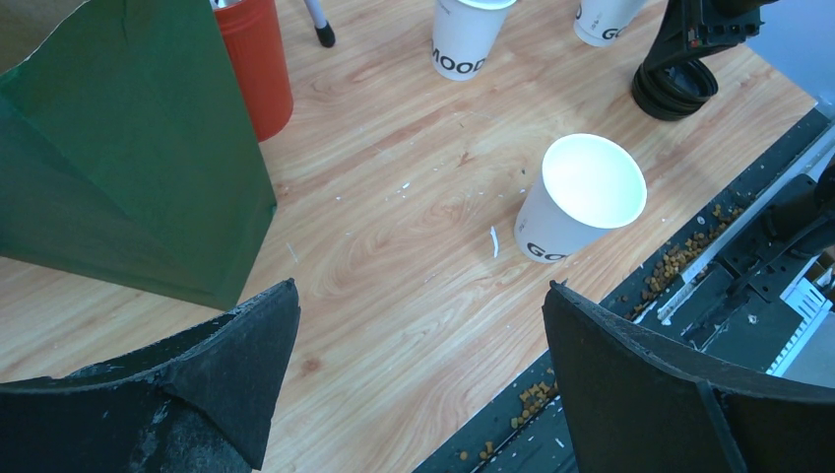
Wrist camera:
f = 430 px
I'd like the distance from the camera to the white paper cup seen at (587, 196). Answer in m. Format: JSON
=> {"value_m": 0.345}
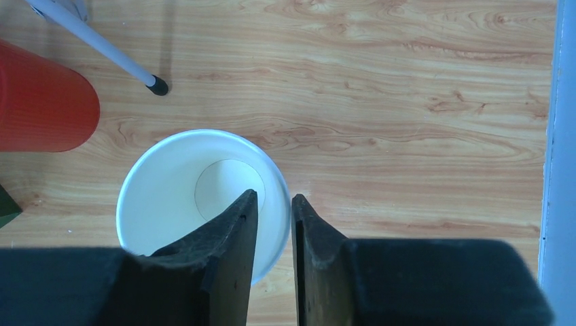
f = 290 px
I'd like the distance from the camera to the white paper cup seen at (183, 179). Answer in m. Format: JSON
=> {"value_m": 0.207}
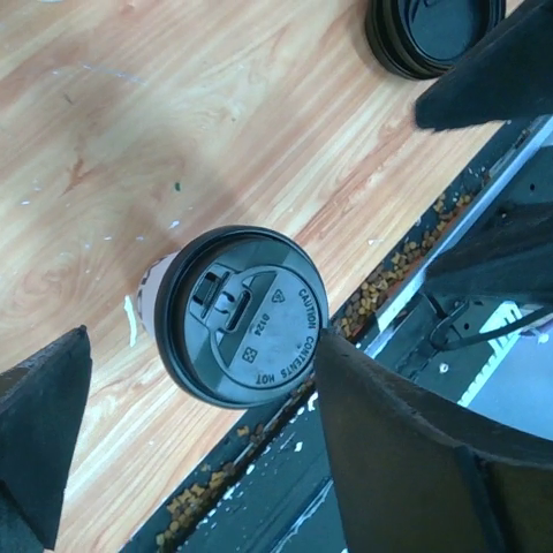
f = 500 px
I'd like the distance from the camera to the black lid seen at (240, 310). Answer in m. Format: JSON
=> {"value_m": 0.230}
